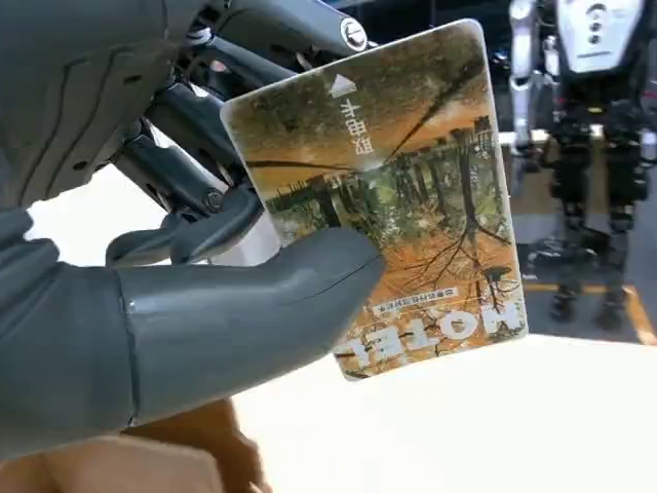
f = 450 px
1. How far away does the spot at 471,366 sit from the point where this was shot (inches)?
Approx. 16.2 in.
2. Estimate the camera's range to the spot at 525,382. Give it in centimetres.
Approx. 38.9 cm.
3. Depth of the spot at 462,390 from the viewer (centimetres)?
Approx. 38.4 cm.
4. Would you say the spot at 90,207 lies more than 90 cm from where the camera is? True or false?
False.
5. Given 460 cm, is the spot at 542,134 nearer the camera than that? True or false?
True.
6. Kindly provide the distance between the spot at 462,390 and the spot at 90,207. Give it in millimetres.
Approx. 405 mm.
